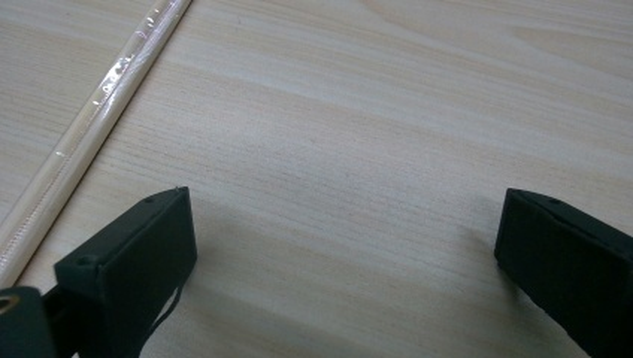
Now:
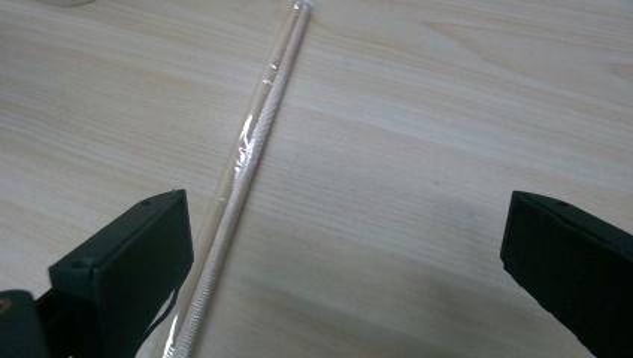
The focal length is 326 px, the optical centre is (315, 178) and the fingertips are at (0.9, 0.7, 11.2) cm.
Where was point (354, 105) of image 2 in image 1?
[238, 62]
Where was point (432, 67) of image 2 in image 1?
[328, 27]
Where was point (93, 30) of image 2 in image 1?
out of view
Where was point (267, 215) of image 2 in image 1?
[119, 174]
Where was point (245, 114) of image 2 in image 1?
[109, 65]
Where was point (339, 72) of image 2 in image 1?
[228, 30]
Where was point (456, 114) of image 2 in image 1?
[346, 72]
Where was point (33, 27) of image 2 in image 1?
out of view
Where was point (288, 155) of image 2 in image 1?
[155, 112]
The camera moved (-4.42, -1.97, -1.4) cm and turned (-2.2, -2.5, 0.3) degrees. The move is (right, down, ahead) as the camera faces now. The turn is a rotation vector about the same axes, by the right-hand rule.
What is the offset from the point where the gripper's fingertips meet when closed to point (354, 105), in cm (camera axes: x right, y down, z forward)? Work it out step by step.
In image 1: (238, 62)
Lens distortion: small
With the camera's turn undone = (238, 62) rotated by (2.2, 2.5, -0.3) degrees = (251, 49)
Shift in x = 251 - 354 = -103 px
Pixels from centre = 251 - 315 = -64 px
Depth = (focal length × move right - pixels from centre × move ahead) / shift = (326 × (-4.42) - (-64) × (-1.4)) / (-103) = (-1440.92 - 89.6) / (-103) = -1530.52 / (-103) = 14.9 cm
Right of the camera = (x - centre x) × depth / focal length = (354 - 315) × 14.9 / 326 = 1.8 cm
Down from the camera = (y - centre y) × depth / focal length = (105 - 178) × 14.9 / 326 = -3.3 cm
Offset = (right, down, depth) - fingertips = (1.8, -3.3, 14.9) - (0.9, 0.7, 11.2) = (0.9, -4.0, 3.7) cm
Between the fingers? no
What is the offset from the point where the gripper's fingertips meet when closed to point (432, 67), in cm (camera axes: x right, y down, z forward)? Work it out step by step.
In image 1: (328, 27)
Lens distortion: small
With the camera's turn undone = (328, 27) rotated by (2.2, 2.5, -0.3) degrees = (342, 11)
Shift in x = 342 - 432 = -90 px
Pixels from centre = 342 - 315 = 27 px
Depth = (focal length × move right - pixels from centre × move ahead) / shift = (326 × (-4.42) - 27 × (-1.4)) / (-90) = (-1440.92 - (-37.8)) / (-90) = -1403.12 / (-90) = 15.6 cm
Right of the camera = (x - centre x) × depth / focal length = (432 - 315) × 15.6 / 326 = 5.6 cm
Down from the camera = (y - centre y) × depth / focal length = (67 - 178) × 15.6 / 326 = -5.3 cm
Offset = (right, down, depth) - fingertips = (5.6, -5.3, 15.6) - (0.9, 0.7, 11.2) = (4.7, -6.0, 4.4) cm
Between the fingers? no
